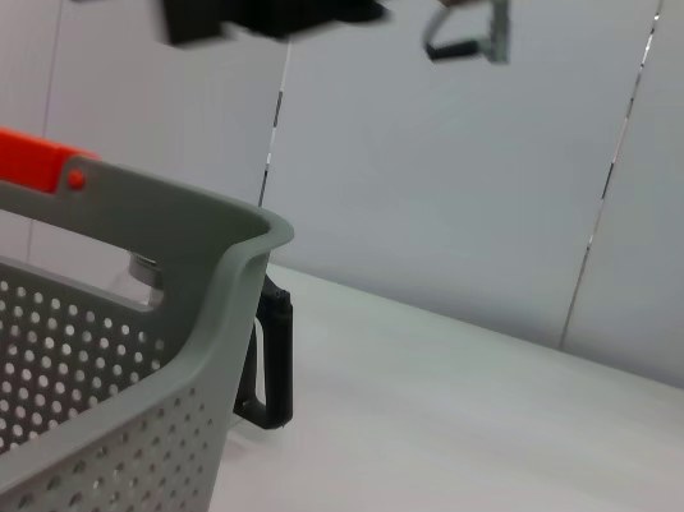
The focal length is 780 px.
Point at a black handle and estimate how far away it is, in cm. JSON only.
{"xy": [274, 313], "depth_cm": 48.8}
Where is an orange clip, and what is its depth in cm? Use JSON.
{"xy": [32, 161], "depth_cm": 36.8}
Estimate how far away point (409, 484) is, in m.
0.517
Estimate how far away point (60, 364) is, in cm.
38.0
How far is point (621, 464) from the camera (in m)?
0.619
